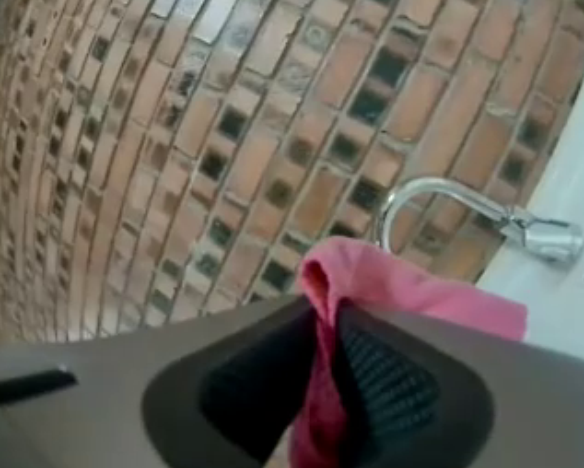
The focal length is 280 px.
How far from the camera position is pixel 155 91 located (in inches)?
17.26

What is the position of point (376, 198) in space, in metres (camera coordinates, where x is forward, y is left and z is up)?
(0.405, -0.128, 0.051)

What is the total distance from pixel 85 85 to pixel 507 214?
2.666ft

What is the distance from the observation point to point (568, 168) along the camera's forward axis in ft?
0.96

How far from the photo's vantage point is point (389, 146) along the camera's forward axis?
0.37 metres

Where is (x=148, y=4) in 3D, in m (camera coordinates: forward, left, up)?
(0.388, 0.298, 0.417)

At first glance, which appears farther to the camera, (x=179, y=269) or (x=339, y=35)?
(x=179, y=269)

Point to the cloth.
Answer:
[373, 293]

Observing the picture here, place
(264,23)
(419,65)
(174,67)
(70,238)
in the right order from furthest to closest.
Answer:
(70,238)
(174,67)
(264,23)
(419,65)

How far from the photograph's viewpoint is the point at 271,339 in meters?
0.09

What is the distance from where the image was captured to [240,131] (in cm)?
42.2

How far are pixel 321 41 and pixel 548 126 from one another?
386 mm

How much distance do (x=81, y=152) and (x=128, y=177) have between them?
159 mm

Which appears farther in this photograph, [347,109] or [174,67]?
[174,67]

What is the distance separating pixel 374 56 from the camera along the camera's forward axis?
0.33 meters

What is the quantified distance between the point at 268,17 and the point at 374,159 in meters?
0.29

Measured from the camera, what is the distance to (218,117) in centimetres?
42.3

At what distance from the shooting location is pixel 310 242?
0.46 metres
